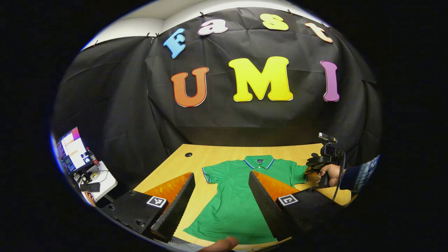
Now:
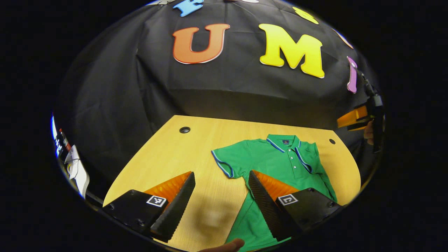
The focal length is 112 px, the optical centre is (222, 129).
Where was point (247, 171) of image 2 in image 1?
[221, 179]
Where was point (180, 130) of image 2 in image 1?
[185, 155]
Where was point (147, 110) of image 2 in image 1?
[162, 139]
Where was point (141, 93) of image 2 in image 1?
[157, 127]
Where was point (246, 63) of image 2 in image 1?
[224, 102]
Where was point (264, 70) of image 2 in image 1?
[238, 106]
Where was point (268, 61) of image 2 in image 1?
[239, 98]
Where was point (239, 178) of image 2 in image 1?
[215, 184]
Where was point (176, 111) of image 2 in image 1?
[184, 141]
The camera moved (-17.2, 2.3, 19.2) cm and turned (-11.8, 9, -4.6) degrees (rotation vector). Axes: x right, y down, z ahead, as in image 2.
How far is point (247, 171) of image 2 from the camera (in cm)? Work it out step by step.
In image 1: (221, 179)
Lens distortion: too large to triangulate
Depth by eye: about 29.7 cm
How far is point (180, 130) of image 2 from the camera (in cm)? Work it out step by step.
In image 1: (185, 155)
Lens distortion: too large to triangulate
Depth by eye: about 48.6 cm
